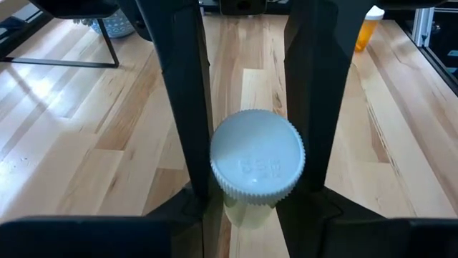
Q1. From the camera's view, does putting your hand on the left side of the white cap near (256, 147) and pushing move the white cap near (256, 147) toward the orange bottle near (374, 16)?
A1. yes

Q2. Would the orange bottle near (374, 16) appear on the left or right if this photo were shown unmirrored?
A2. right

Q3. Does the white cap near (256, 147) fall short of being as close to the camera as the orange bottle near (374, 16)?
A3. no

